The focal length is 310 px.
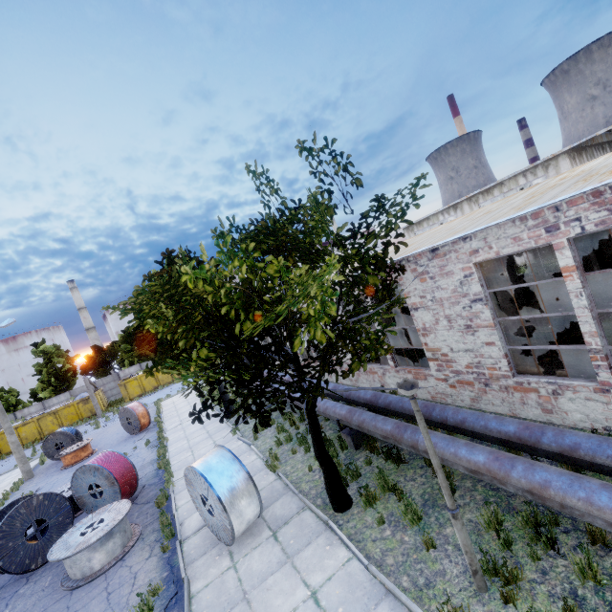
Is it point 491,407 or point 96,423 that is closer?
point 491,407

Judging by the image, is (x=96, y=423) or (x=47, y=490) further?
(x=96, y=423)

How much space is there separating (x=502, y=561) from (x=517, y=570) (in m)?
0.43

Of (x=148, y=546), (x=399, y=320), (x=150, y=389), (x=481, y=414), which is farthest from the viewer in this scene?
(x=150, y=389)

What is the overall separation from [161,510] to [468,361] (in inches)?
415

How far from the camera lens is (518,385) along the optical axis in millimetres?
7828

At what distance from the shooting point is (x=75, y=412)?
3478 cm

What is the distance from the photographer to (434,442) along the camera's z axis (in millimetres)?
6336

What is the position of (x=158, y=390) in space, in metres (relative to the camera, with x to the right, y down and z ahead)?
(-17.98, 10.30, 37.25)

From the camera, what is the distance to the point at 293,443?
11.3 meters

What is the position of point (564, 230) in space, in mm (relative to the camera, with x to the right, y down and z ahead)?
(5049, -1465, 5973)

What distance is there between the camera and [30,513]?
9.59m

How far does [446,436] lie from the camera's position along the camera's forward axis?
632 centimetres

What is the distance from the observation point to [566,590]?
13.8 ft

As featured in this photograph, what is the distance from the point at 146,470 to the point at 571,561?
15.1 metres

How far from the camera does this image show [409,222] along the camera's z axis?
4875 millimetres

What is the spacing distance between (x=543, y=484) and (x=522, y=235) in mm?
4788

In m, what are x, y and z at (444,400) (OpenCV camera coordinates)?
(4.59, 3.13, 10.16)

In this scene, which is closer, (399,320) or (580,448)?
(580,448)

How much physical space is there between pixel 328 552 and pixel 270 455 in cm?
437

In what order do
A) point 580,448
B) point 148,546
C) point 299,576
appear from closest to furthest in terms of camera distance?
point 580,448, point 299,576, point 148,546

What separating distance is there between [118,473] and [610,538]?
13.2m

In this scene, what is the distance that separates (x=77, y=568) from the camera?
813cm
